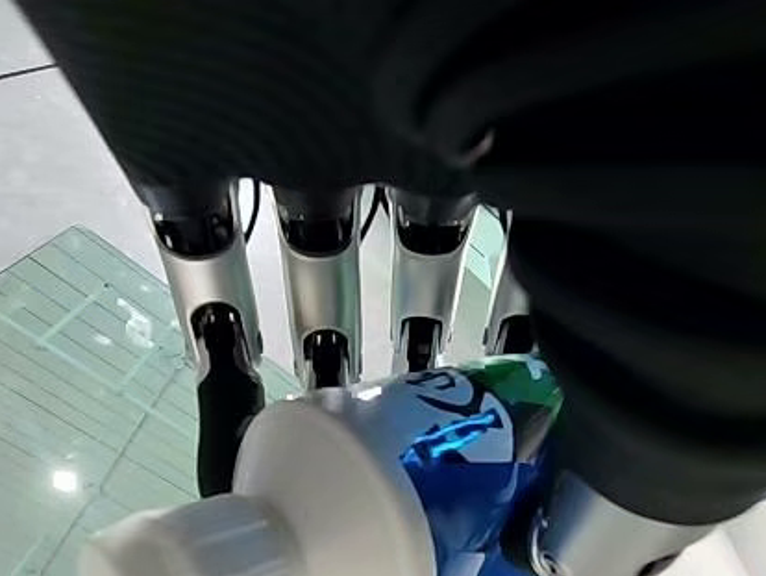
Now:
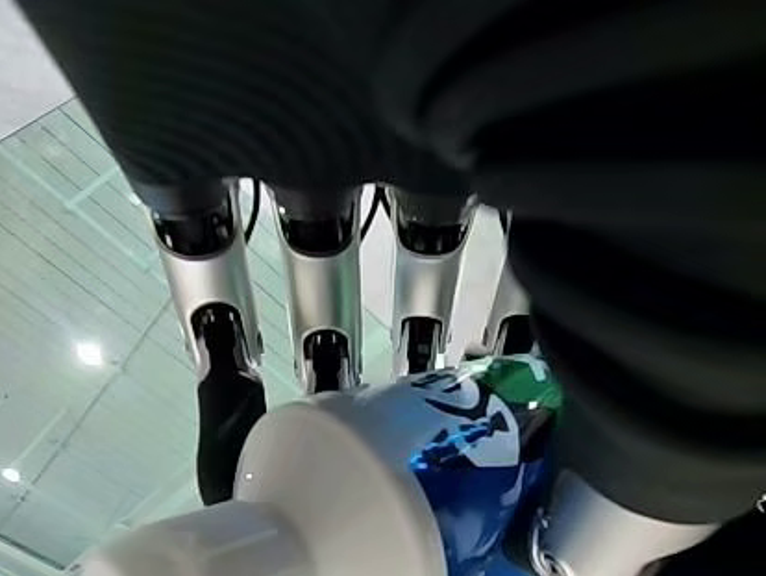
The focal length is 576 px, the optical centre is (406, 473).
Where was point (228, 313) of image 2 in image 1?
on the gripper
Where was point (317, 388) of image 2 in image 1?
on the gripper
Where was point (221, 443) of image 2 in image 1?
on the gripper
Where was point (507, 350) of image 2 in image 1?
on the gripper
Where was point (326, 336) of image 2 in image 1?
on the gripper
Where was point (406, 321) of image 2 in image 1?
on the gripper
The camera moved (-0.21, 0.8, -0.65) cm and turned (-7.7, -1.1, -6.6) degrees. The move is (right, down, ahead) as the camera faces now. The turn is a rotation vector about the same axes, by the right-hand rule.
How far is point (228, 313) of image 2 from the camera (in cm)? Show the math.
Same point in image 1: it moves with the camera, so can't triangulate
Depth by eye ≈ 13.2 cm
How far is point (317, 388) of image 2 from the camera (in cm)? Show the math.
Same point in image 1: it moves with the camera, so can't triangulate
Depth by eye ≈ 15.7 cm
